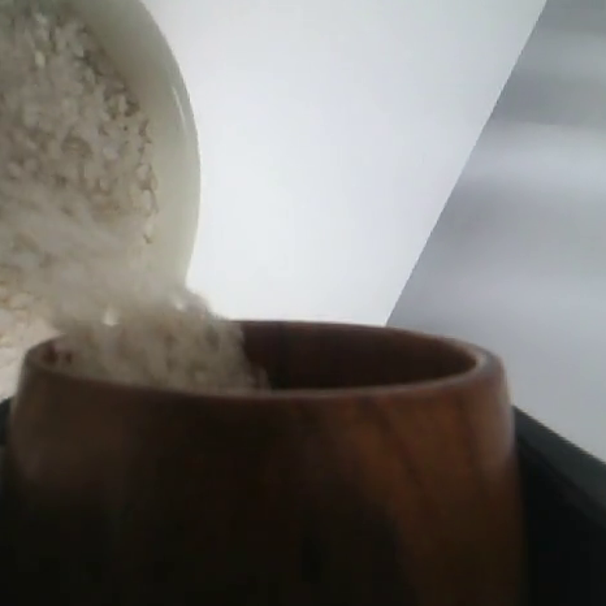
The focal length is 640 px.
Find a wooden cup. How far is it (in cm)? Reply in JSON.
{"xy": [260, 480], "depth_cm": 6.7}
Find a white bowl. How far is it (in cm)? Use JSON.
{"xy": [172, 143], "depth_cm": 17.9}
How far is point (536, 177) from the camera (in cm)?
62.7
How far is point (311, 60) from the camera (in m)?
0.309
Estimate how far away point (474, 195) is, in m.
0.648
